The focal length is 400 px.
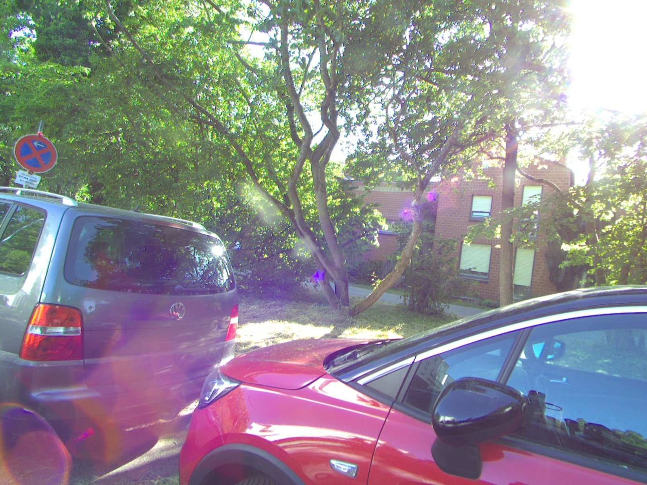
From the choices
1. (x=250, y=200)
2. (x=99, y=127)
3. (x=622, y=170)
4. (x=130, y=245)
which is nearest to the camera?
(x=130, y=245)

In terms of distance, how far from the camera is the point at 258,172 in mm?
9573

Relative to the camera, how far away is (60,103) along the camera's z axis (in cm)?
791

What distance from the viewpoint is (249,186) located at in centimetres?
1048

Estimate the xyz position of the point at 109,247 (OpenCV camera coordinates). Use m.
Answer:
(-1.35, 0.03, 2.63)

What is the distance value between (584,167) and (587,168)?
0.09 feet

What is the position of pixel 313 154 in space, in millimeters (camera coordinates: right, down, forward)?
(-197, -1706, 8172)

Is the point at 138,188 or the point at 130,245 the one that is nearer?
the point at 130,245

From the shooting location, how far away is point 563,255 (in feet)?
51.9

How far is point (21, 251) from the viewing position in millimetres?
2669

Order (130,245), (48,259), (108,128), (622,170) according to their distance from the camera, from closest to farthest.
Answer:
(48,259) < (130,245) < (622,170) < (108,128)

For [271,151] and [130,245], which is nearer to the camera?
[130,245]

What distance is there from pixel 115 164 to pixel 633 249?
10947 mm

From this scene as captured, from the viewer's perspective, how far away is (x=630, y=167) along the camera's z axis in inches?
166

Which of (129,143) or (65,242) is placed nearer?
(65,242)

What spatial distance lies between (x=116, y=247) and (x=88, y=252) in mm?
162

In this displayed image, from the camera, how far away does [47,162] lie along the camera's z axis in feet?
23.2

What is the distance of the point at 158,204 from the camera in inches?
334

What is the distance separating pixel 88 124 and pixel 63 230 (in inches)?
226

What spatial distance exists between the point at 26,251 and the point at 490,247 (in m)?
18.6

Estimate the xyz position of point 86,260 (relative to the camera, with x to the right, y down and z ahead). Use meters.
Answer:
(-1.49, 0.11, 2.63)

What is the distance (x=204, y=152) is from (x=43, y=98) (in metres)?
2.73

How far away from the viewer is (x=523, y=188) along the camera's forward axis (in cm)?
1780
